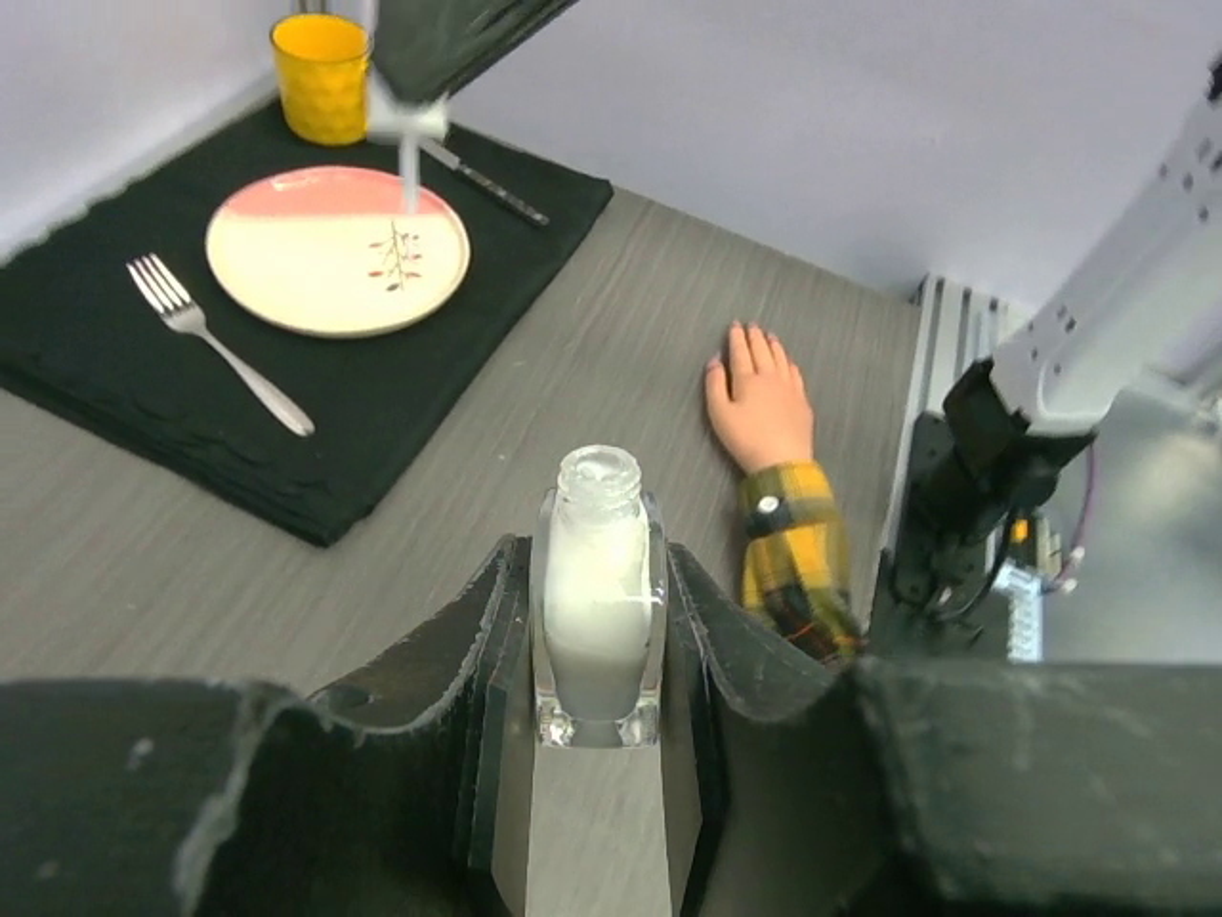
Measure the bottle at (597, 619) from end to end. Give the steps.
Real span ≈ 4.8 cm
Edges: (597, 446), (597, 746)
Span in the image = 746 - 446 = 300 px
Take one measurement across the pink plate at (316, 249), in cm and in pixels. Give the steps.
Real span ≈ 20.6 cm
Edges: (207, 252), (468, 252)
Span in the image = 468 - 207 = 261 px
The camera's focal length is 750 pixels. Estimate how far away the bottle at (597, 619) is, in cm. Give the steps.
Depth = focal length · real span / span in the image = 750 · 4.8 / 300 = 12.0 cm
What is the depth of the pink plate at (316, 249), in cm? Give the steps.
Depth = focal length · real span / span in the image = 750 · 20.6 / 261 = 59.2 cm
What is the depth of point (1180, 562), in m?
0.62
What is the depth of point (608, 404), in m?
0.60
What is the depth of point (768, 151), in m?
0.75
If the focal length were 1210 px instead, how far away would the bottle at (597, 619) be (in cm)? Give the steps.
Depth = focal length · real span / span in the image = 1210 · 4.8 / 300 = 19.4 cm
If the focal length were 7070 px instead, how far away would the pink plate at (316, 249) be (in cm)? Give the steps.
Depth = focal length · real span / span in the image = 7070 · 20.6 / 261 = 558.0 cm
